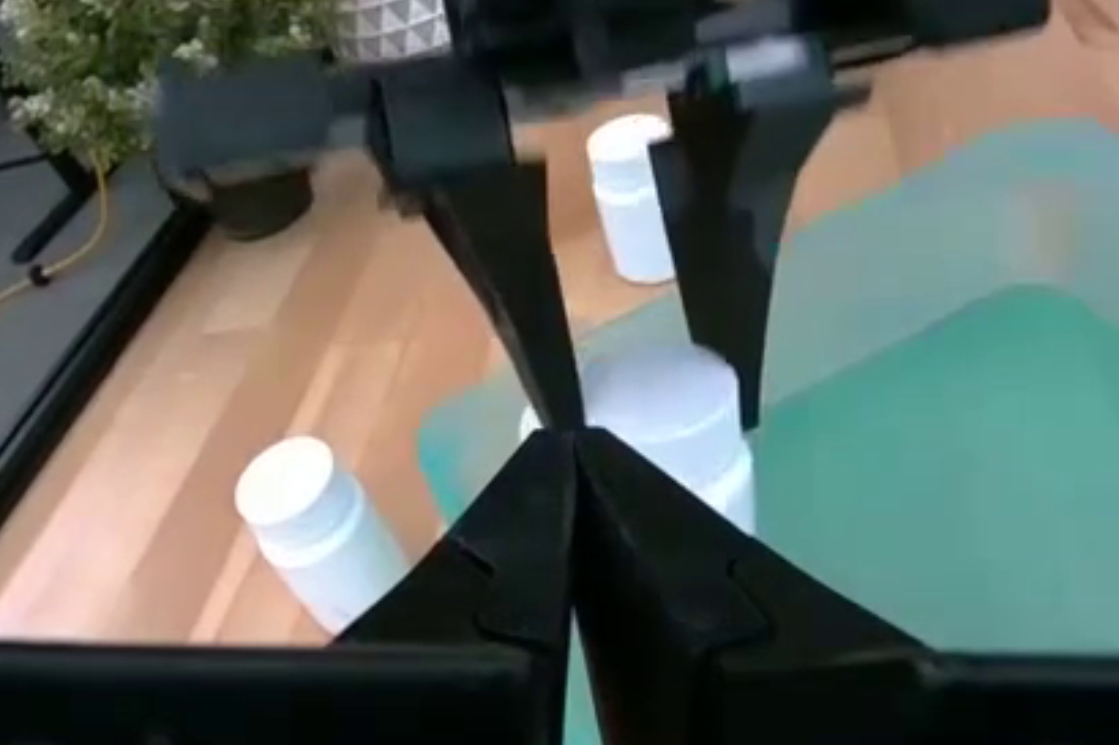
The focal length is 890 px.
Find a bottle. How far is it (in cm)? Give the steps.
Position in the image: (328, 544)
Endpoints: (274, 564), (362, 492)
Span in pixels = √((362 - 274)² + (564 - 492)²) = 114 px
True span ≈ 3.7 cm
Depth = focal length · true span / span in pixels = 890 · 3.7 / 114 = 28.9 cm
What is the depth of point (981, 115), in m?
0.425
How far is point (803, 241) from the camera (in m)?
0.304
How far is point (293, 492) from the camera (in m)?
0.283
